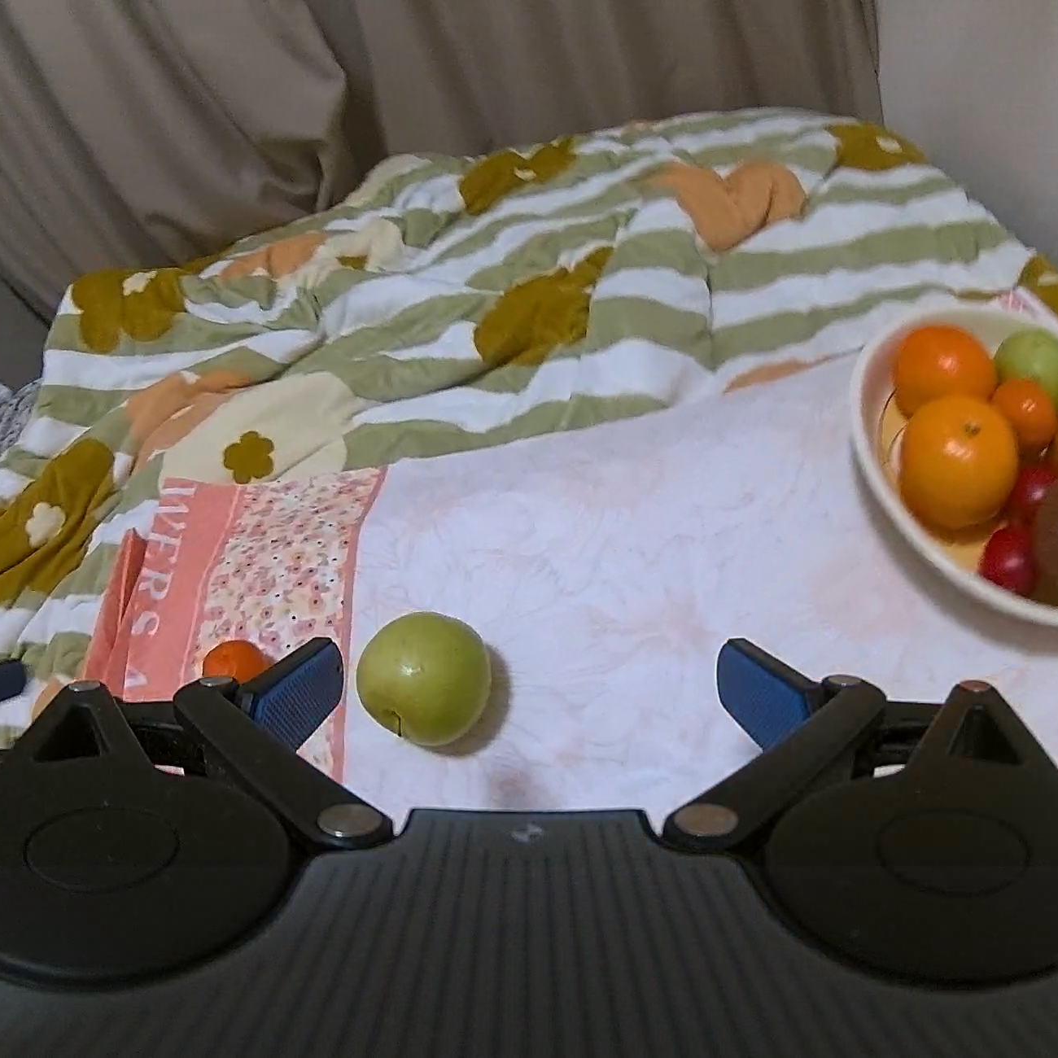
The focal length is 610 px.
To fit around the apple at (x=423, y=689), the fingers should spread 5.4 centimeters.
